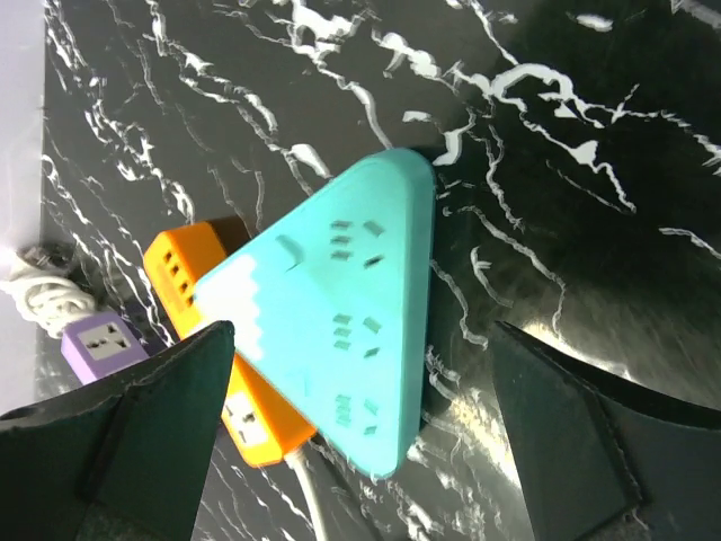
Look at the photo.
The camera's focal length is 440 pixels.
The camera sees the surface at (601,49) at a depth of 0.138 m.
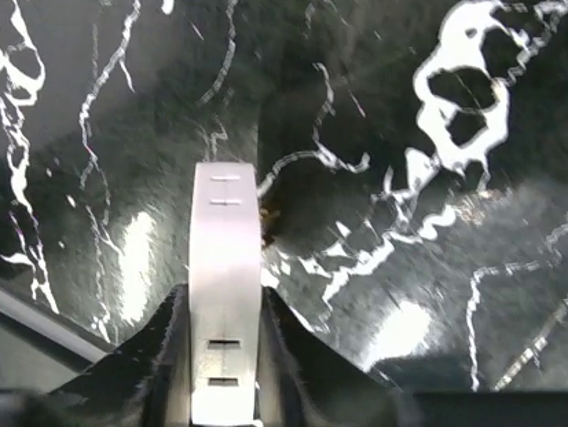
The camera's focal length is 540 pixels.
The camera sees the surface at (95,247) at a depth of 0.235 m.
